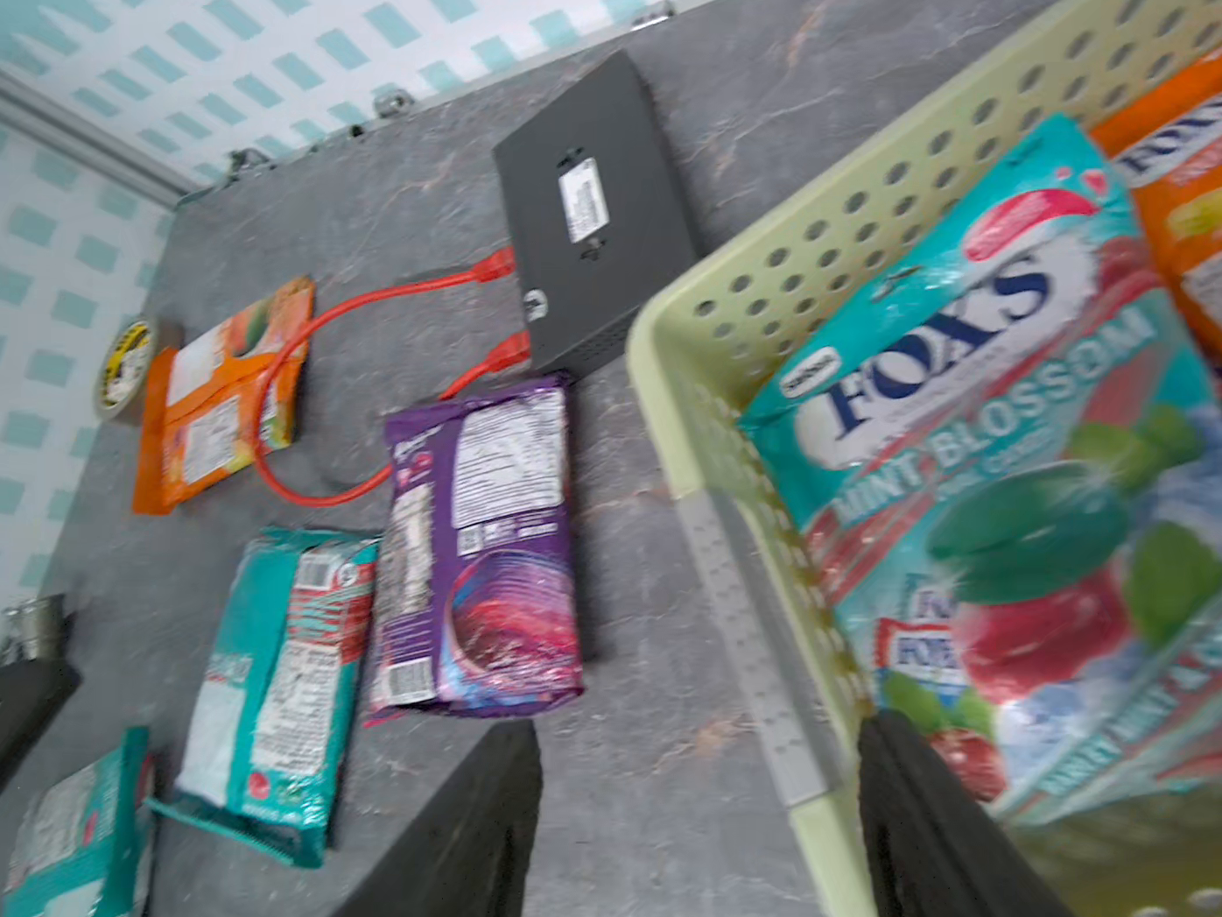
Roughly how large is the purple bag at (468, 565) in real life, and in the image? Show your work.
True size ~ 15.7 cm
Opposite edges: (459, 399), (477, 715)
Size in pixels = sqrt((477 - 459)**2 + (715 - 399)**2) = 317 px
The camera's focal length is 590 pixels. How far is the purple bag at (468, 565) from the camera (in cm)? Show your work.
Distance from the camera = focal length * true size / size in pixels = 590 * 15.7 / 317 = 29.2 cm
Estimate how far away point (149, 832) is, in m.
0.37
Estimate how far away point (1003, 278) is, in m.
0.18
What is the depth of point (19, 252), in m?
0.57
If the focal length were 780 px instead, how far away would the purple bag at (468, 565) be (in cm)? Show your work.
Distance from the camera = focal length * true size / size in pixels = 780 * 15.7 / 317 = 38.6 cm
